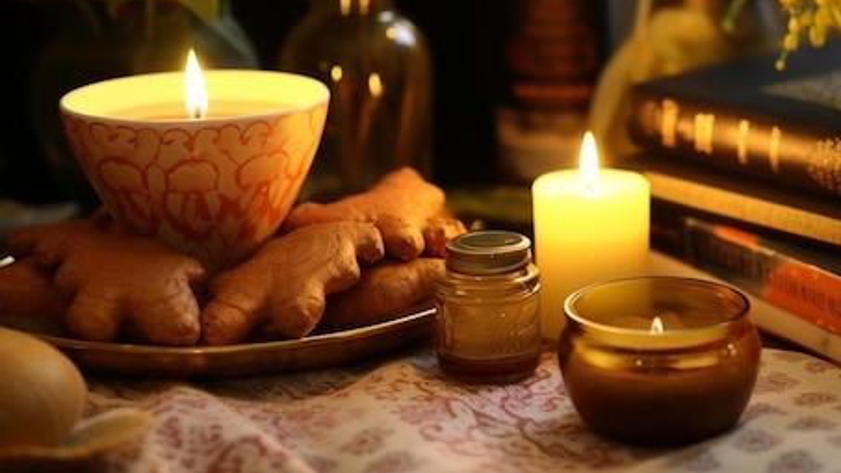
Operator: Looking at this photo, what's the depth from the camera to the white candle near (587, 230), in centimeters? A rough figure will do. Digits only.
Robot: 114
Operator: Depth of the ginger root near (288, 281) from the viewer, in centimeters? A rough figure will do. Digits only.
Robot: 107
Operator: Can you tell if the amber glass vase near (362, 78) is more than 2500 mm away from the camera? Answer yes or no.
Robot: No
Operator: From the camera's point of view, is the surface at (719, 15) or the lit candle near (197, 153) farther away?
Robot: surface at (719, 15)
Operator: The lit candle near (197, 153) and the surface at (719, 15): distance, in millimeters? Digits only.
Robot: 357
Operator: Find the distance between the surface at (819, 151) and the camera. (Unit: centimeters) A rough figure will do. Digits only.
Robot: 115
